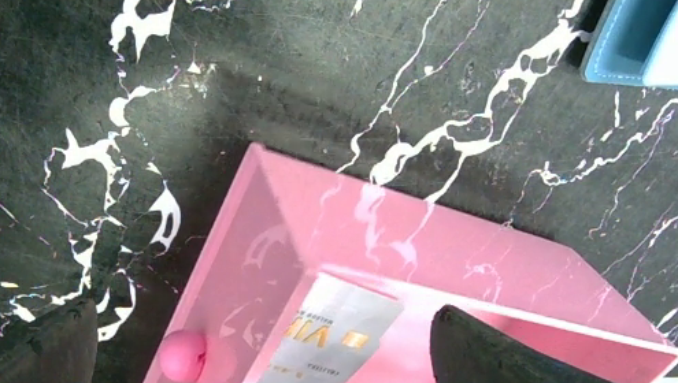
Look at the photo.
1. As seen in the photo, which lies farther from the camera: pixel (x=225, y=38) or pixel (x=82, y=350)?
pixel (x=225, y=38)
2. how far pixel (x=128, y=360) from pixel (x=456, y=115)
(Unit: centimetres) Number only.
17.0
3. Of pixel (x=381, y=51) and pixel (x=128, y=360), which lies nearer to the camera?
pixel (x=381, y=51)
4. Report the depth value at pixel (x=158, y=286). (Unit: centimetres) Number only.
23.0
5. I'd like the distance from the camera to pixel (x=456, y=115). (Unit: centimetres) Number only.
23.3
